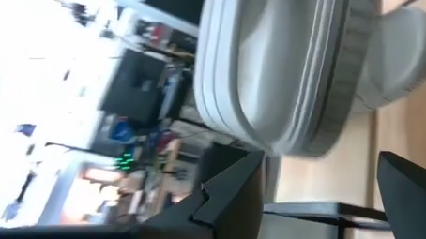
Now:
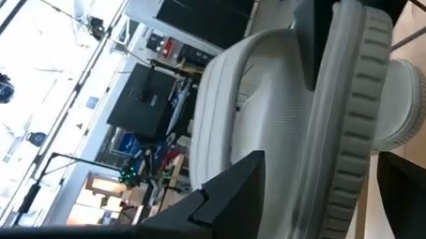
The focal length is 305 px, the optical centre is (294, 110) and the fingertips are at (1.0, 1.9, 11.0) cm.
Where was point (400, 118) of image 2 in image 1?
[409, 65]
